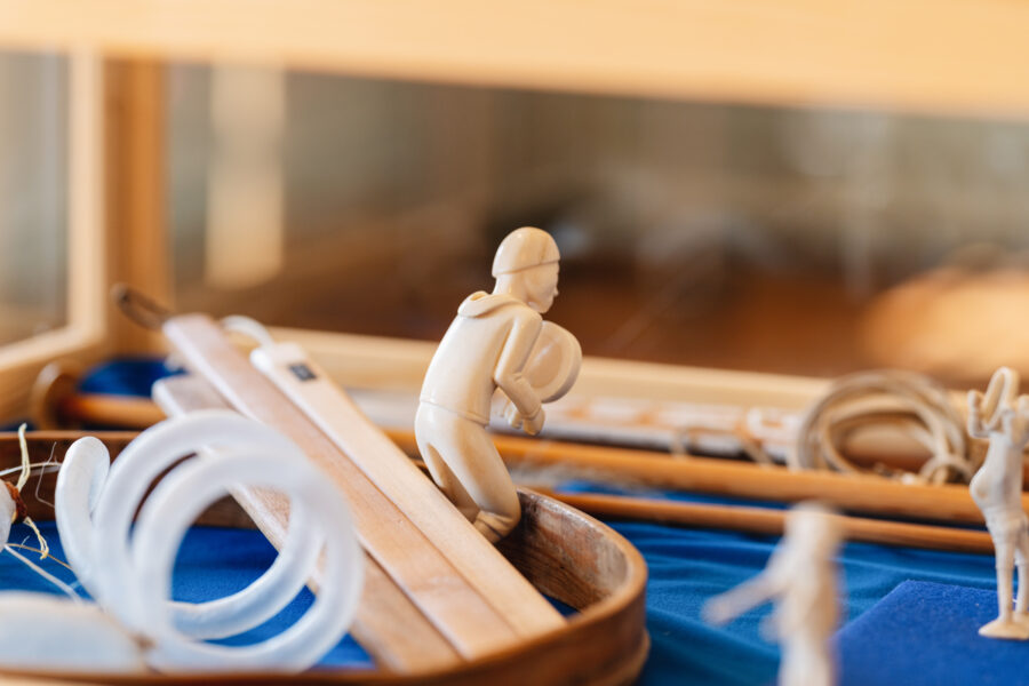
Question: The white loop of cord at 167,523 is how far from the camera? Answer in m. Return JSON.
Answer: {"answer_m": 0.456}

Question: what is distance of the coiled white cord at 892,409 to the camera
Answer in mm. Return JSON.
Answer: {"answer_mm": 777}

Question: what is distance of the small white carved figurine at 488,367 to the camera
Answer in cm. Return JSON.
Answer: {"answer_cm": 56.4}

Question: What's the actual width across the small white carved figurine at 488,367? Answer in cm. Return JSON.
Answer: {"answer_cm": 4.3}

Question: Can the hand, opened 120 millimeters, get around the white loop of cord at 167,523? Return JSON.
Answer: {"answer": true}

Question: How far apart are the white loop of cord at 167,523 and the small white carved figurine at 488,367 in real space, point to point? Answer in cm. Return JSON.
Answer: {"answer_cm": 14.0}

